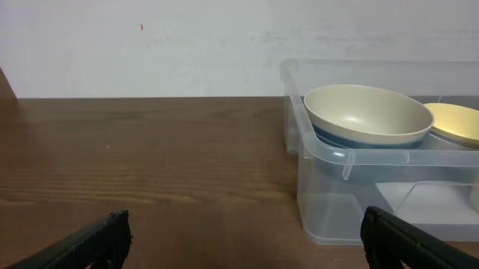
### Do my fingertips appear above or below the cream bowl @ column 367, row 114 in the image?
below

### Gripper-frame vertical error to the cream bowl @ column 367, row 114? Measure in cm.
down 7.3

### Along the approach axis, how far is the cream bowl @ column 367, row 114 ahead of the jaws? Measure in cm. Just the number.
30.2

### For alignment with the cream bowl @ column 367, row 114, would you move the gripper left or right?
right

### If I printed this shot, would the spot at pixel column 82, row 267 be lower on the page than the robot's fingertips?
yes

